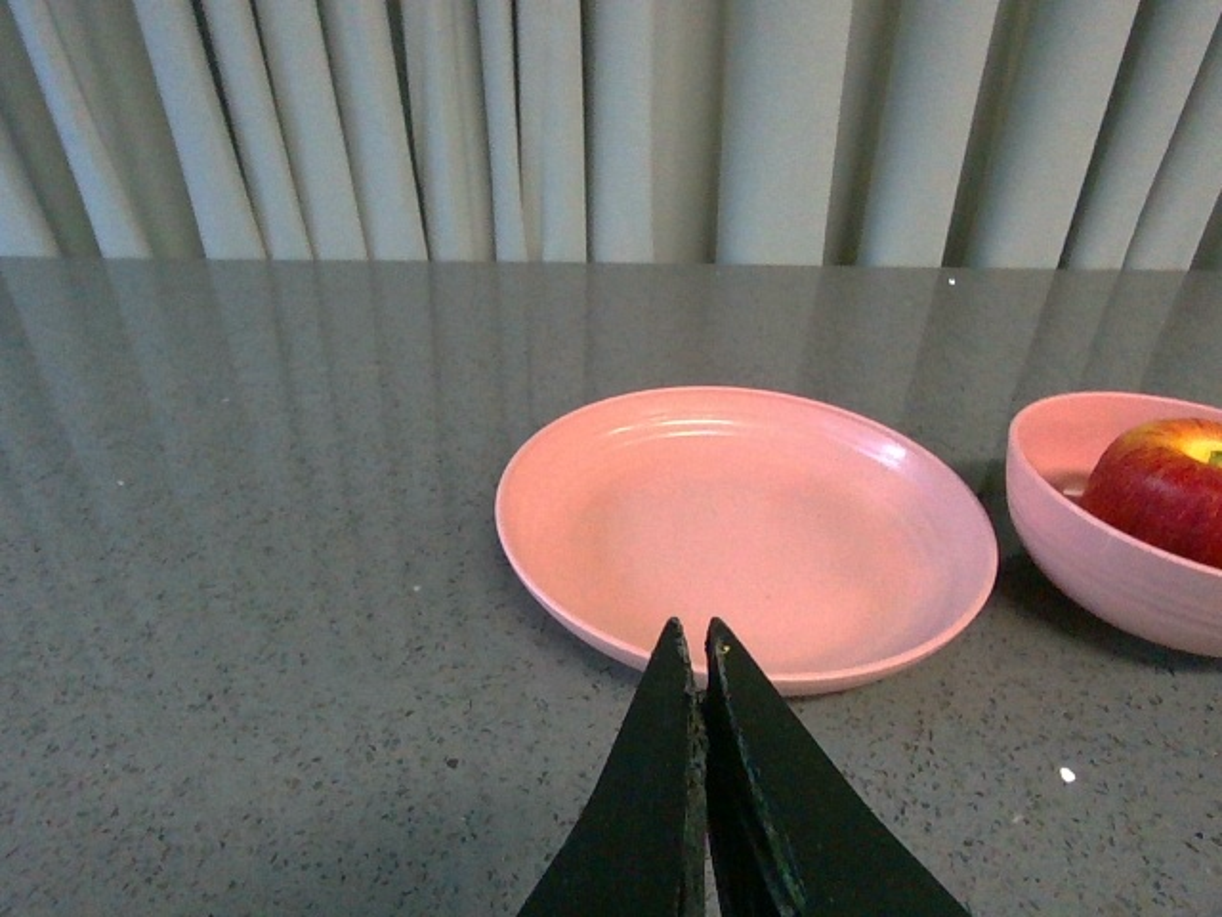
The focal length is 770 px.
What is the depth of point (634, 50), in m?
0.57
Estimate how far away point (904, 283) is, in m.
0.64
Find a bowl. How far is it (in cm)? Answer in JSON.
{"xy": [1159, 597], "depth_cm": 24.2}
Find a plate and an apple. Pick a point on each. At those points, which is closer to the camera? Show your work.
Plate: pixel (774, 514), depth ~ 33.7 cm
Apple: pixel (1156, 482), depth ~ 27.5 cm
Depths: 27.5 < 33.7
Answer: apple
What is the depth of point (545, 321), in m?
0.55
